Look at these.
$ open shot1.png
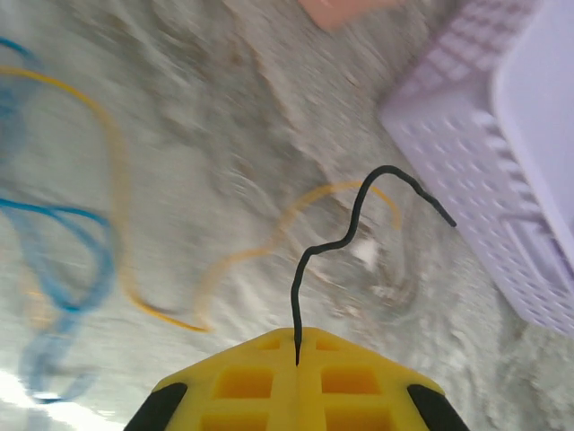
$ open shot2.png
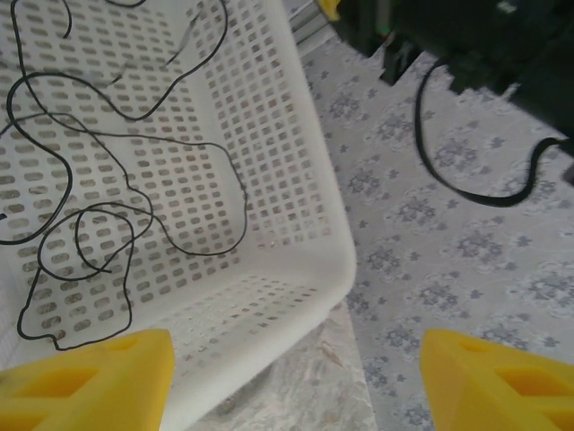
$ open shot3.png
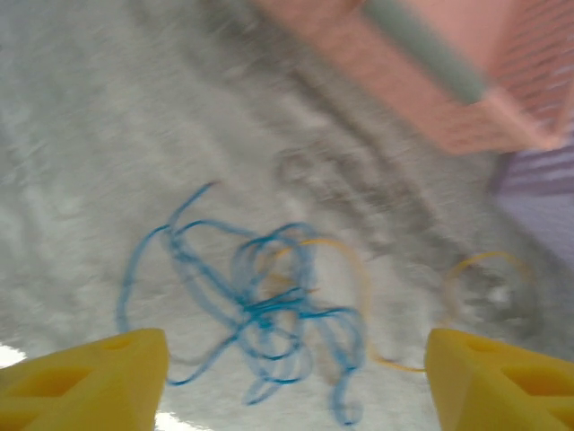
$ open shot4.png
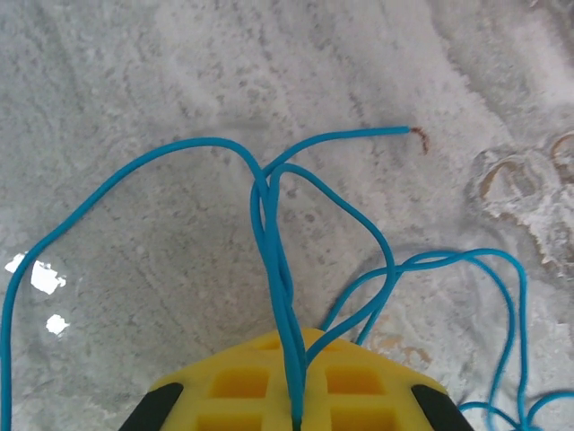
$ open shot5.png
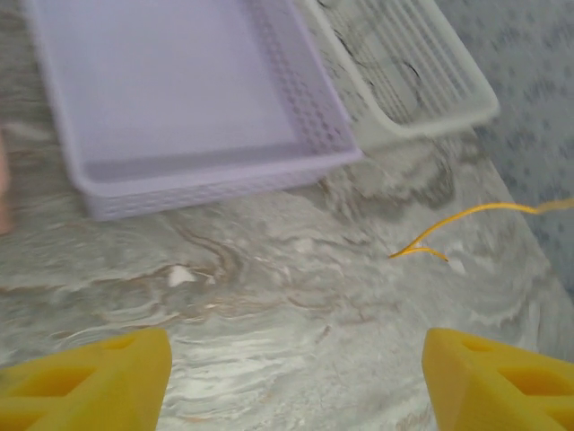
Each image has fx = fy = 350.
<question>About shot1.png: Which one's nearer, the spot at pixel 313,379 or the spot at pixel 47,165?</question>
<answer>the spot at pixel 313,379</answer>
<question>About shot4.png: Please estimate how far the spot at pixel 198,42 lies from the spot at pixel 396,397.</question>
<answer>8.4 centimeters</answer>
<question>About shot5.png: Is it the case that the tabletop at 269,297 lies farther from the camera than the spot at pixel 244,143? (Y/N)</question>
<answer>N</answer>
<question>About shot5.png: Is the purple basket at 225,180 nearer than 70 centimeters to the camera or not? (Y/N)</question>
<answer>Y</answer>
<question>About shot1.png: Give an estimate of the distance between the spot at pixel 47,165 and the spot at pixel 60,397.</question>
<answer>9.6 centimeters</answer>
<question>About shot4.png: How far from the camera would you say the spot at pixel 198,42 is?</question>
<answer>8.1 centimeters</answer>
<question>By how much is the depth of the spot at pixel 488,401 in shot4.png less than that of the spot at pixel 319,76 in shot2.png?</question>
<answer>41.7 centimeters</answer>
